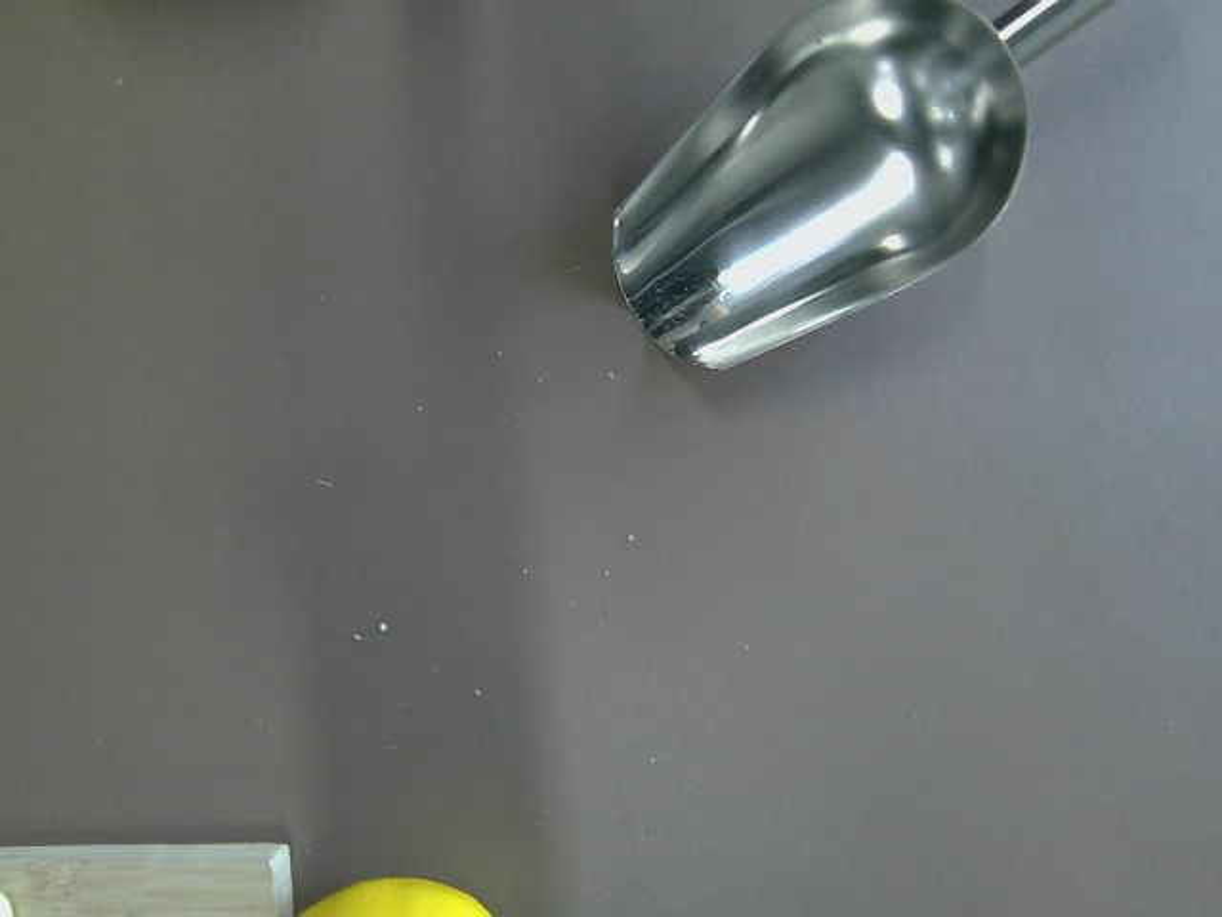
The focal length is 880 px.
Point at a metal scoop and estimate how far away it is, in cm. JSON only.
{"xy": [863, 151], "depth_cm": 30.9}
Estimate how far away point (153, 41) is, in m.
0.341
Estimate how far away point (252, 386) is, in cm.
34.3
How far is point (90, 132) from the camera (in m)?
0.342
